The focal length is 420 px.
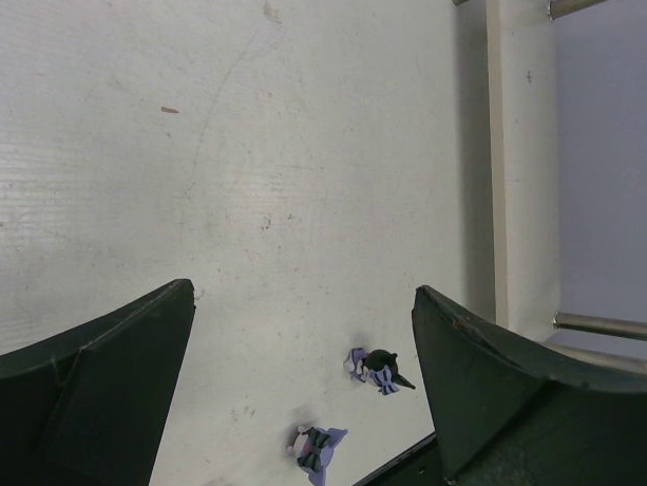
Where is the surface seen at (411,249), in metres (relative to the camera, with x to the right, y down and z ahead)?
(0.101, 0.008, 0.482)

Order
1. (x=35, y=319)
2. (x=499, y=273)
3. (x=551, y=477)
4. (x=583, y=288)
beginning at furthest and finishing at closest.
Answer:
(x=583, y=288), (x=499, y=273), (x=35, y=319), (x=551, y=477)

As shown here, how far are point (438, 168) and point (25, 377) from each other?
0.51 metres

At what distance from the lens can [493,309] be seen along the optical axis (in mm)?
636

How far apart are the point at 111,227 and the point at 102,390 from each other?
194 millimetres

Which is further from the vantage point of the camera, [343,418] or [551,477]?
[343,418]

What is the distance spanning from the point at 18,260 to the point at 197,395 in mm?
148

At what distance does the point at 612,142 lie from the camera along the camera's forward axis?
73.8 centimetres

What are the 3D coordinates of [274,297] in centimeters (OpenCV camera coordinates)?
(-4.1, 4.5, 34.7)

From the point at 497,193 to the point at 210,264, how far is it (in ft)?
1.22

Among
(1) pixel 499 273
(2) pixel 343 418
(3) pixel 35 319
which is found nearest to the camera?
(3) pixel 35 319

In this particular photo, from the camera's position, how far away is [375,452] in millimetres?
441

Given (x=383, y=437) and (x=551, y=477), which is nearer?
(x=551, y=477)

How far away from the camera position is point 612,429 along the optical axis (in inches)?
2.00

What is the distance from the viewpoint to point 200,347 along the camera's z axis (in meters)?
0.30

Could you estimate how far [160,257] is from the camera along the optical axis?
278 millimetres

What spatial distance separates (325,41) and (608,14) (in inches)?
25.23

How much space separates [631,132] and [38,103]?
85.8 centimetres

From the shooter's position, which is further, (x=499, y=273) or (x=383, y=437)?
(x=499, y=273)

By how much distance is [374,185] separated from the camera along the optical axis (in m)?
0.43

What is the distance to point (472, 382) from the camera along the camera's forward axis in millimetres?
93

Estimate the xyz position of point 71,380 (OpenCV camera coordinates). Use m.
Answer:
(-0.046, 0.025, 0.075)

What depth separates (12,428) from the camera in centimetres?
6.0
